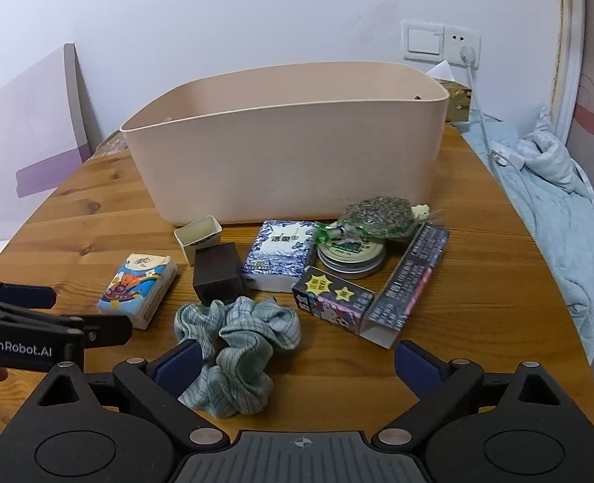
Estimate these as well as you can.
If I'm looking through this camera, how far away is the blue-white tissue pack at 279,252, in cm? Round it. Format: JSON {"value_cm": 24}
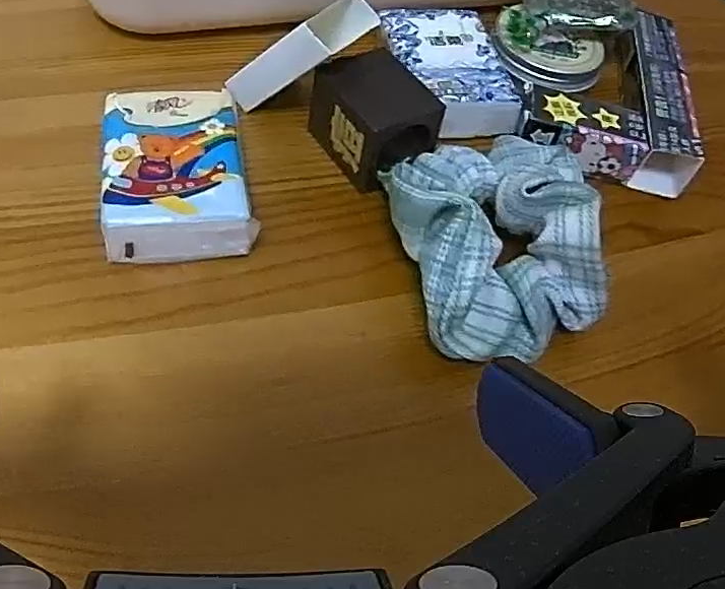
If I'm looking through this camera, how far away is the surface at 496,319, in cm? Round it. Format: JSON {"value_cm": 23}
